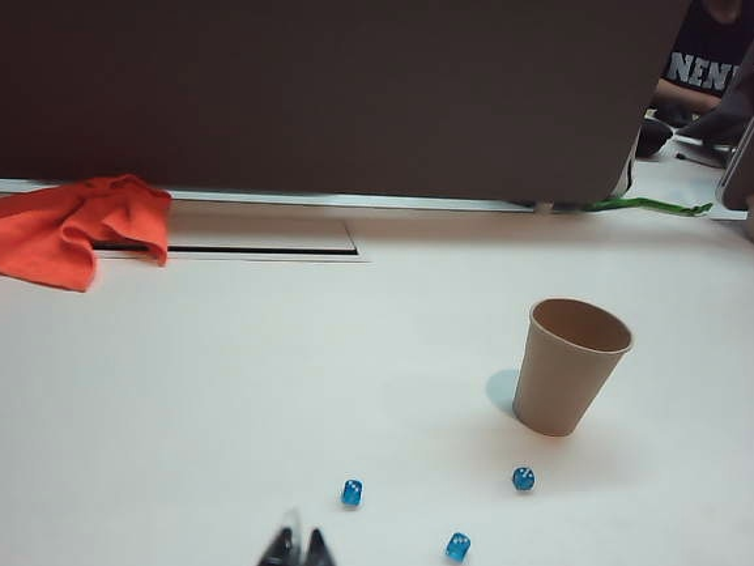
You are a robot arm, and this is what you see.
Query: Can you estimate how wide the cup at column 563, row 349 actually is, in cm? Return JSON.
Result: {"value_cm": 6.6}
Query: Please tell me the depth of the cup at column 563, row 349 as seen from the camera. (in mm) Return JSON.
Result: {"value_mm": 434}
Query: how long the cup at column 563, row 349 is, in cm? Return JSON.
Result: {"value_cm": 10.8}
